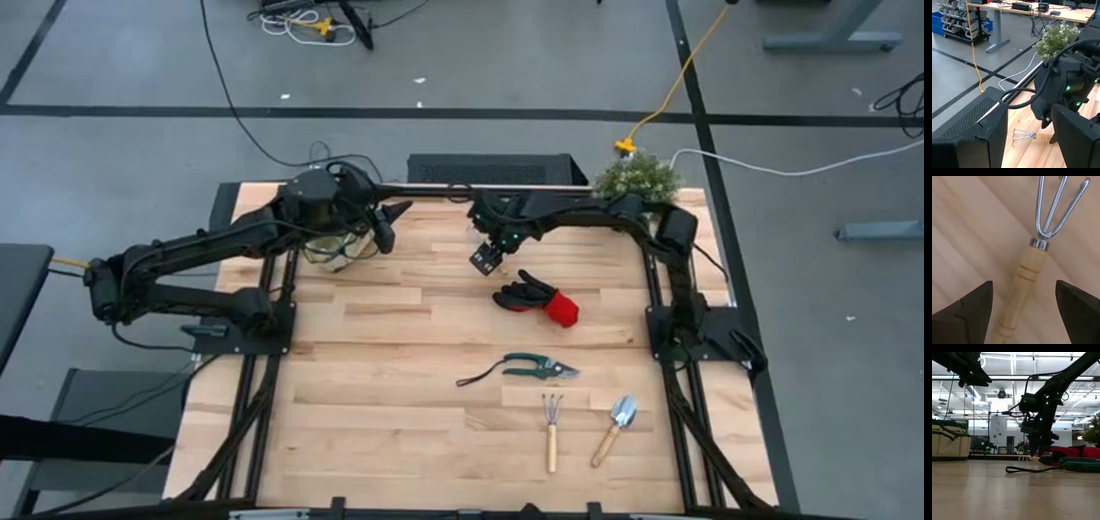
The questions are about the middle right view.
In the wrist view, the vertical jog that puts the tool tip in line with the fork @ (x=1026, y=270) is 10 millimeters up.
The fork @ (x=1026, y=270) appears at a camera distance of 112 millimeters.
